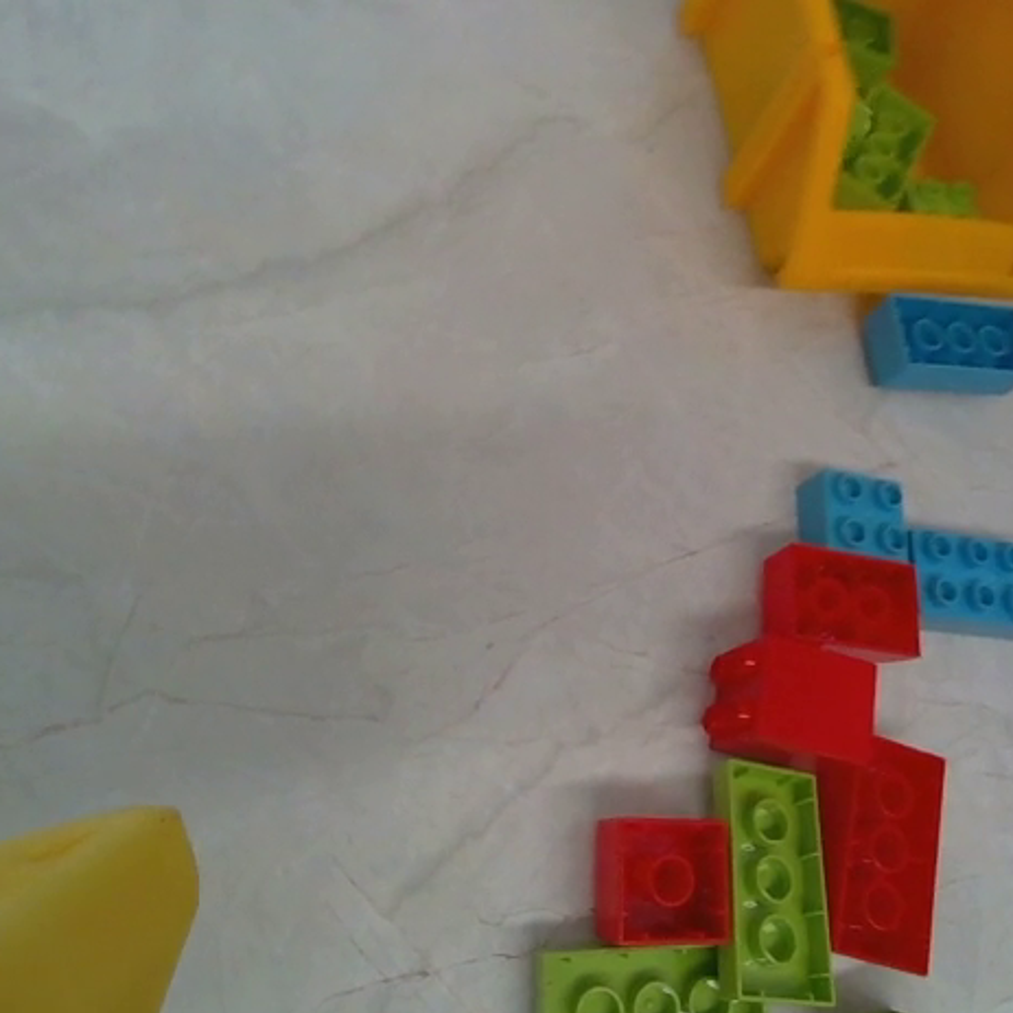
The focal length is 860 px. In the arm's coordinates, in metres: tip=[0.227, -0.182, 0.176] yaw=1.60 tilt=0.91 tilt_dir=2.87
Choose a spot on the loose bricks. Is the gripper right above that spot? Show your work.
Loose bricks: at (817, 766)
Where the gripper would land: (406, 874)
Error right in the picture ≈ 0.119 m
Error up in the picture ≈ 0.030 m
Picture right, in the arm's axes = (cos(yaw), sin(yaw)) = (cos(1.60), sin(1.60)) = (-0.029, 1.000)
Picture up, in the arm's axes = (-sin(yaw), cos(yaw)) = (-1.000, -0.029)
Move = error right · picture right + error up · picture up = 0.119 · (-0.029, 1.000) + 0.030 · (-1.000, -0.029) = (-0.033, 0.118) m
New position = tip + move = (0.227, -0.182) + (-0.033, 0.118) = (0.194, -0.064) m
Distance to move = √((-0.033)² + 0.118²) = 0.123 m
Lined up (within 0.02 m)? 0.123 ≥ 0.02, so no
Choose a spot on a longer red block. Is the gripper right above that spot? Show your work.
Longer red block: at (882, 850)
Where the gripper would land: (406, 874)
Error right in the picture ≈ 0.137 m
Error up in the picture ≈ 0.006 m
Picture right, in the arm's axes = (cos(yaw), sin(yaw)) = (cos(1.60), sin(1.60)) = (-0.029, 1.000)
Picture up, in the arm's axes = (-sin(yaw), cos(yaw)) = (-1.000, -0.029)
Move = error right · picture right + error up · picture up = 0.137 · (-0.029, 1.000) + 0.006 · (-1.000, -0.029) = (-0.010, 0.137) m
New position = tip + move = (0.227, -0.182) + (-0.010, 0.137) = (0.217, -0.045) m
Distance to move = √((-0.010)² + 0.137²) = 0.137 m
Lined up (within 0.02 m)? 0.137 ≥ 0.02, so no
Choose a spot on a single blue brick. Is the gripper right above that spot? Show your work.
Single blue brick: at (948, 342)
Where the gripper would land: (406, 874)
Error right in the picture ≈ 0.187 m
Error up in the picture ≈ 0.191 m
Picture right, in the arm's axes = (cos(yaw), sin(yaw)) = (cos(1.60), sin(1.60)) = (-0.029, 1.000)
Picture up, in the arm's axes = (-sin(yaw), cos(yaw)) = (-1.000, -0.029)
Move = error right · picture right + error up · picture up = 0.187 · (-0.029, 1.000) + 0.191 · (-1.000, -0.029) = (-0.196, 0.181) m
New position = tip + move = (0.227, -0.182) + (-0.196, 0.181) = (0.031, -0.001) m
Distance to move = √((-0.196)² + 0.181²) = 0.267 m
Lined up (within 0.02 m)? 0.267 ≥ 0.02, so no
